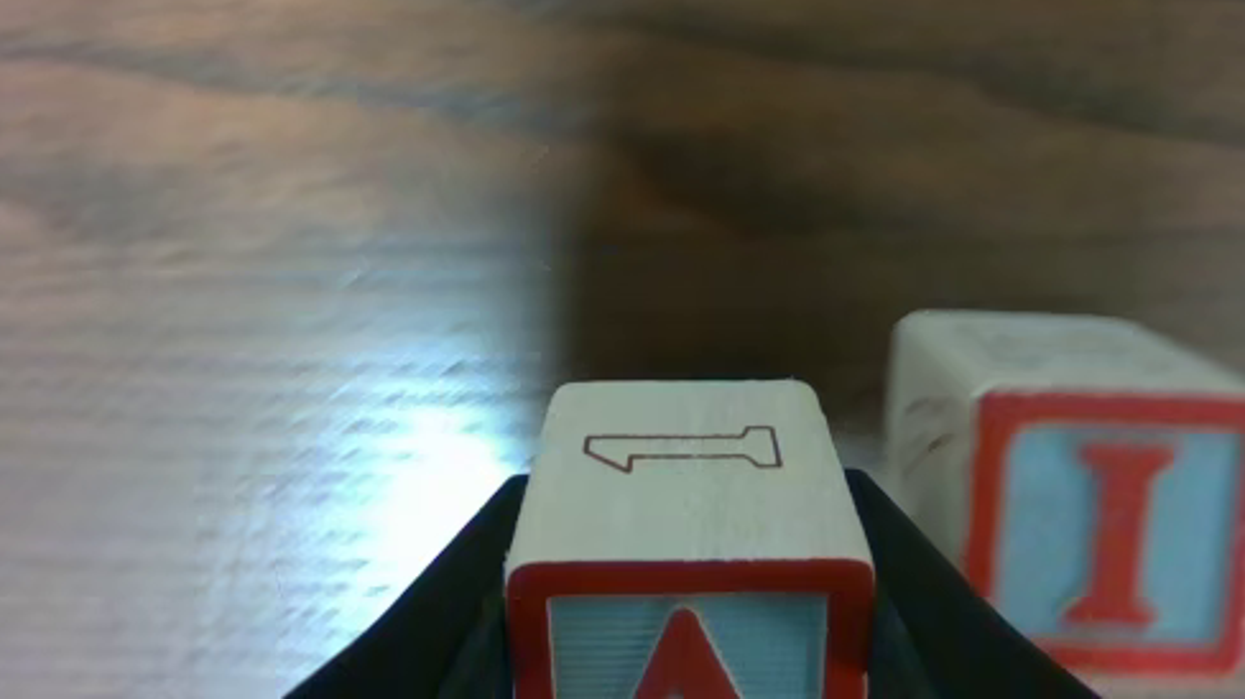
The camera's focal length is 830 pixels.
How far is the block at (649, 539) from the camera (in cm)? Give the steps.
Physical size ≈ 3.0 cm
Endpoints: (514, 539), (863, 539)
Apparent size = 863 − 514 = 349 px
Depth = focal length × physical size ÷ apparent size = 830 × 3.0 ÷ 349 = 7.1 cm
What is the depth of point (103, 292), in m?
0.112
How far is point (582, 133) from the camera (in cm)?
10.7
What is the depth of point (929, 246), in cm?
10.8
